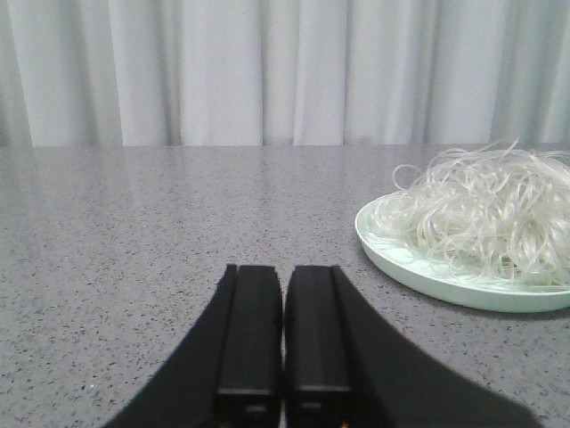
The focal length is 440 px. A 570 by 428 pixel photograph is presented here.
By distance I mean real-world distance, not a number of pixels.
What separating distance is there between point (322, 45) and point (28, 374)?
57.0cm

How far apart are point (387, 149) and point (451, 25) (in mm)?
214

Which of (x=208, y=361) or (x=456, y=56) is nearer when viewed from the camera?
(x=208, y=361)

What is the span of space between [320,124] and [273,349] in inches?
25.27

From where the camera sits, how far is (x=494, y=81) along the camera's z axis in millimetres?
688

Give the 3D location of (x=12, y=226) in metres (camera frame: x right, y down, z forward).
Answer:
(-0.253, 0.030, 0.409)

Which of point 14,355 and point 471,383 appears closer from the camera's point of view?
point 471,383

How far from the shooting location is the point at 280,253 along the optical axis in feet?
1.164

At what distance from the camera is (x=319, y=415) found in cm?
7.6

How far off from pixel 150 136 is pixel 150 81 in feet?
0.288

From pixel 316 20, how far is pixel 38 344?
55.4 centimetres

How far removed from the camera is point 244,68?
67.8 cm

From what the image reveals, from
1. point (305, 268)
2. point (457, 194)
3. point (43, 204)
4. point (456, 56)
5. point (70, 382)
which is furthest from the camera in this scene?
point (456, 56)

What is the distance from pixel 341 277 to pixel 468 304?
0.203 meters

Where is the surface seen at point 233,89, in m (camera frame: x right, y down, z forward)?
(-0.082, -0.165, 0.689)

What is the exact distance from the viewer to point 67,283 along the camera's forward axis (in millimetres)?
313

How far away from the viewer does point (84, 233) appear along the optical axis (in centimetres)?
39.5

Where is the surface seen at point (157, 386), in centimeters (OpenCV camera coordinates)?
(-2.0, 3.0, 6.9)

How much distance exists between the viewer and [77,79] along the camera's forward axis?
0.700 metres

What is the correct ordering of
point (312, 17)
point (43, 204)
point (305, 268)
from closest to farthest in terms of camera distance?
1. point (305, 268)
2. point (43, 204)
3. point (312, 17)

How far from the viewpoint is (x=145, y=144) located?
71.9 cm

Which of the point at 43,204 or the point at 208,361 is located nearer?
the point at 208,361

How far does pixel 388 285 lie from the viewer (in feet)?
1.009
